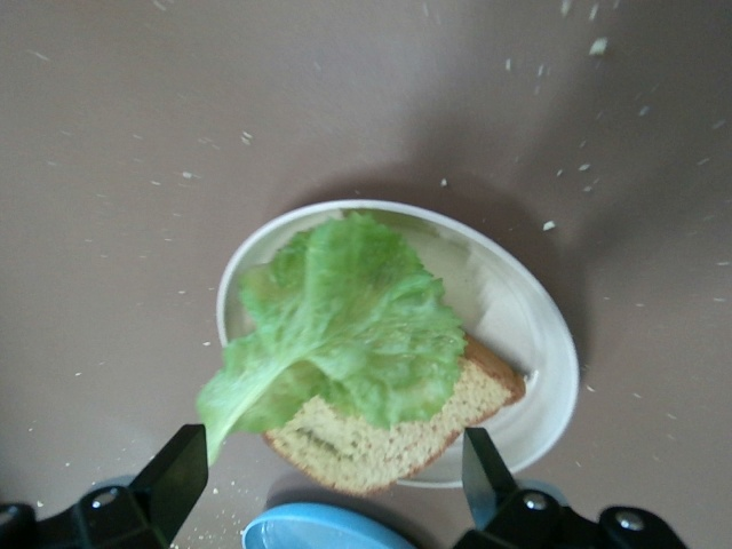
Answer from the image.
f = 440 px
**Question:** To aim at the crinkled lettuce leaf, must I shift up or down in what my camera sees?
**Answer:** up

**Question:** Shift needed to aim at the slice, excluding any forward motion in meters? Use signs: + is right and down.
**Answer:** 0.005, 0.060

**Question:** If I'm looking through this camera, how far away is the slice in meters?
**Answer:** 0.264

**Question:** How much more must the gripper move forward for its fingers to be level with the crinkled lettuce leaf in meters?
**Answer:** 0.019

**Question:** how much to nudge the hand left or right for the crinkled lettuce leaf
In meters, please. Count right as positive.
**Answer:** 0.006

